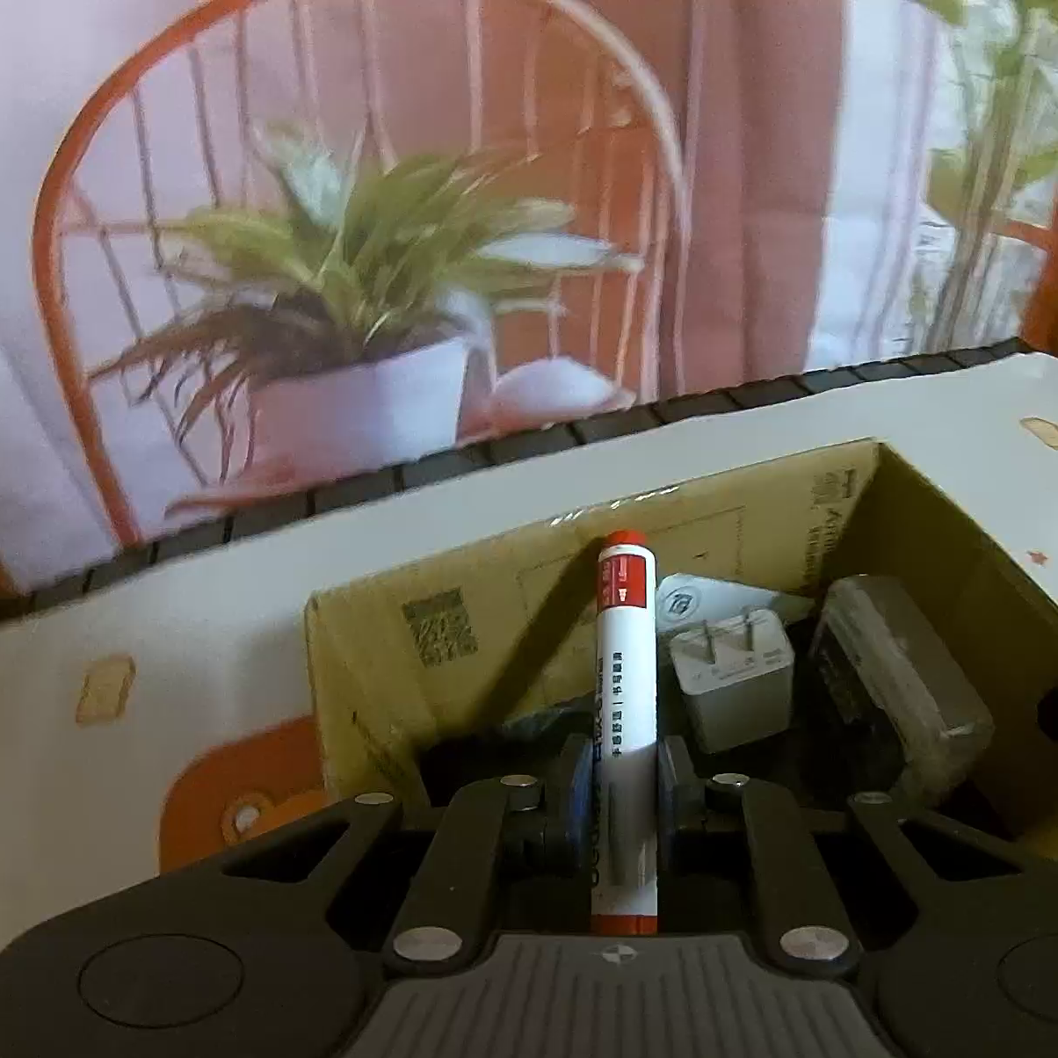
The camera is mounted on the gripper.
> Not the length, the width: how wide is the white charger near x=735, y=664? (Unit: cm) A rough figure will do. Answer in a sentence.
The white charger near x=735, y=664 measures 4 centimetres across.
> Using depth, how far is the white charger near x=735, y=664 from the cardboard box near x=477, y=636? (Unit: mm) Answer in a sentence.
The straight-line distance between the white charger near x=735, y=664 and the cardboard box near x=477, y=636 is 82 millimetres.
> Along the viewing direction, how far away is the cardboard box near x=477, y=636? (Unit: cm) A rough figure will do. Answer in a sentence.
The cardboard box near x=477, y=636 has a depth from the camera of 21 centimetres.
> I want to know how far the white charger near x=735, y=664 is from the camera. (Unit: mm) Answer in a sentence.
Measured from the camera, the white charger near x=735, y=664 is 205 millimetres away.
